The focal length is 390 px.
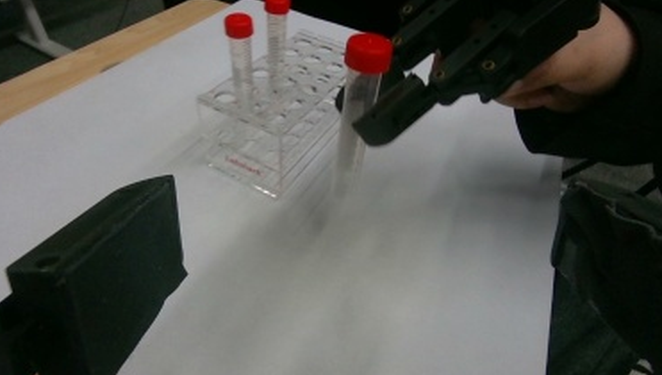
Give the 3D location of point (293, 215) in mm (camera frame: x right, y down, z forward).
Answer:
(-31, 23, 324)

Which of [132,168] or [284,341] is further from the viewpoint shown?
[132,168]

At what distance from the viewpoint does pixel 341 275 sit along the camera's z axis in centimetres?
28.9

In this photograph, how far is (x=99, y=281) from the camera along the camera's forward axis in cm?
6.3

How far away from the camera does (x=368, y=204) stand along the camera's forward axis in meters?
0.34

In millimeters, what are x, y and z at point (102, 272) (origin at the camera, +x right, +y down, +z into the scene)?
(-38, 14, 64)

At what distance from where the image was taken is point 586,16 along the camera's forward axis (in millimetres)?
172

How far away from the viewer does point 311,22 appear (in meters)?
0.58

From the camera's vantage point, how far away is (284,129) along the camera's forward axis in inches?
11.37

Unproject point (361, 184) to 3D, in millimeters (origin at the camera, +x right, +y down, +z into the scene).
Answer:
(28, -2, 355)

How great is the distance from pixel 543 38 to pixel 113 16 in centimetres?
212.5

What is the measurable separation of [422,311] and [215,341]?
141mm

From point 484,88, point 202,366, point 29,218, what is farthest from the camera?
point 29,218

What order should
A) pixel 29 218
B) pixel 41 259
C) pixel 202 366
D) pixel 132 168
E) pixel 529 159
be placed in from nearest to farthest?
pixel 41 259 < pixel 202 366 < pixel 29 218 < pixel 132 168 < pixel 529 159

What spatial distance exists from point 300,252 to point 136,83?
287mm

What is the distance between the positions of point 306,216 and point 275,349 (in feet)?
0.36

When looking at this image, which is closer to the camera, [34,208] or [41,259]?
[41,259]

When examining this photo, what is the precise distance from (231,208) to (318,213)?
2.87 inches

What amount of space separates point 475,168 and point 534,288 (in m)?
0.13

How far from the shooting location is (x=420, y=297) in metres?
0.28

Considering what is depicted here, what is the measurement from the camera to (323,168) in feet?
1.20

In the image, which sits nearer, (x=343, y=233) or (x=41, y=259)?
(x=41, y=259)

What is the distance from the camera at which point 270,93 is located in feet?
1.05
